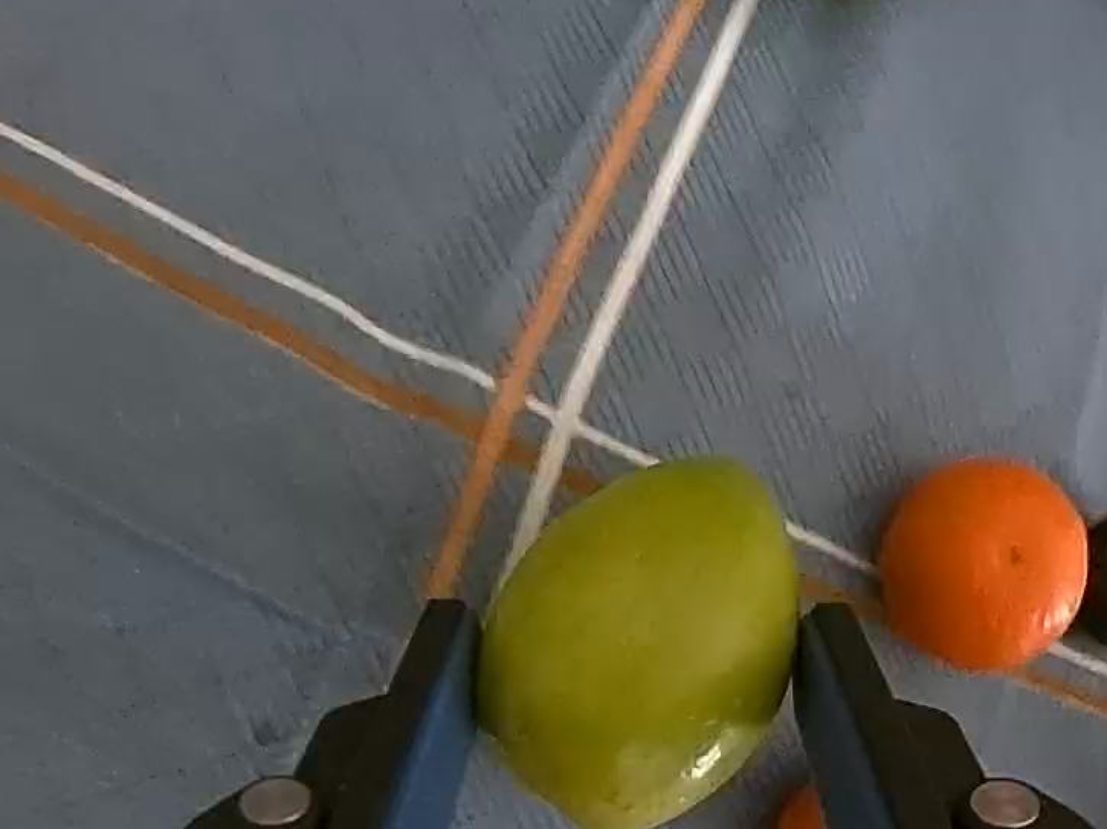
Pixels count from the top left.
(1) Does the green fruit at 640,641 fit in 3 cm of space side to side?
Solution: Nope
